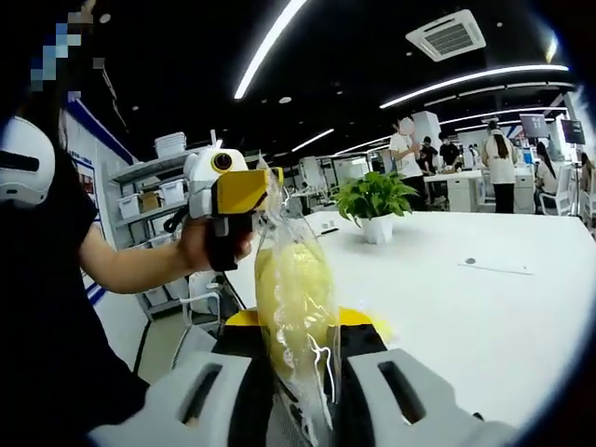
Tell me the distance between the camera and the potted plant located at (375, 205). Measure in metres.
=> 0.731
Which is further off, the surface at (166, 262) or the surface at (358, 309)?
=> surface at (358, 309)
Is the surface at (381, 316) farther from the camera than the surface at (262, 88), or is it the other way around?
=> surface at (262, 88)
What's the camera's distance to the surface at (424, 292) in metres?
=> 0.412
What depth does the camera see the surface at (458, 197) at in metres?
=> 2.313
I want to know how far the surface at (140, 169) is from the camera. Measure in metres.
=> 1.627
